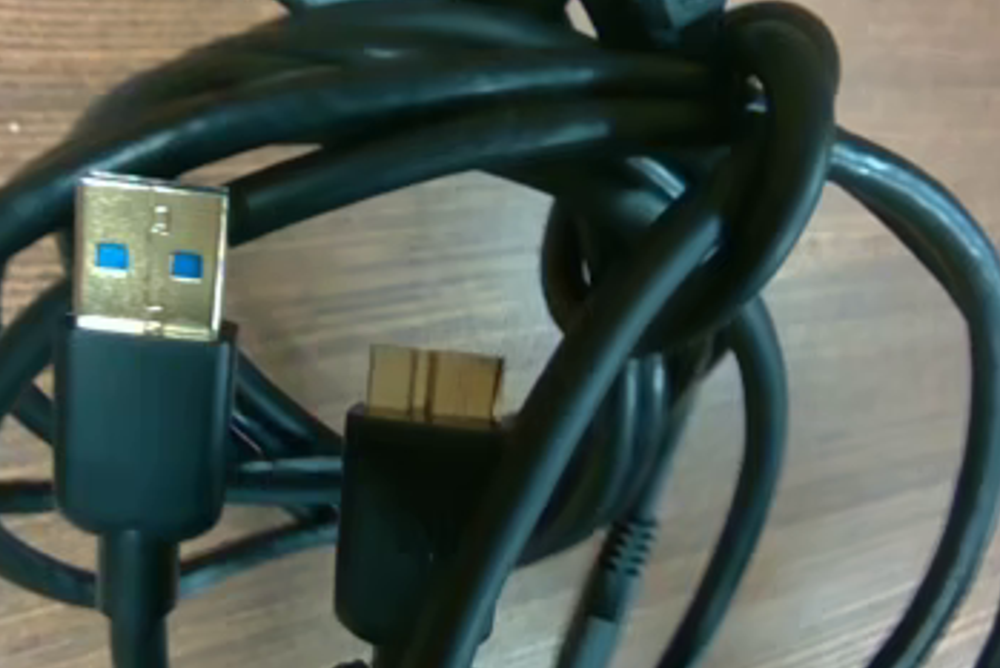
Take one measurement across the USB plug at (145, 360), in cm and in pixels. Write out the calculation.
True size ~ 2.9 cm
Edges: (132, 529), (159, 183)
Apparent size = sqrt((159 - 132)**2 + (529 - 183)**2) = 347 px
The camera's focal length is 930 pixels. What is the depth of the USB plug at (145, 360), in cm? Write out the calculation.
Depth = focal length * true size / apparent size = 930 * 2.9 / 347 = 7.8 cm
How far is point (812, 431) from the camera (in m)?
0.289
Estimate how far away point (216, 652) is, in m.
0.211
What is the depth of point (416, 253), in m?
0.214
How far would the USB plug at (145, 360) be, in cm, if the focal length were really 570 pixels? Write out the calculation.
Depth = focal length * true size / apparent size = 570 * 2.9 / 347 = 4.8 cm
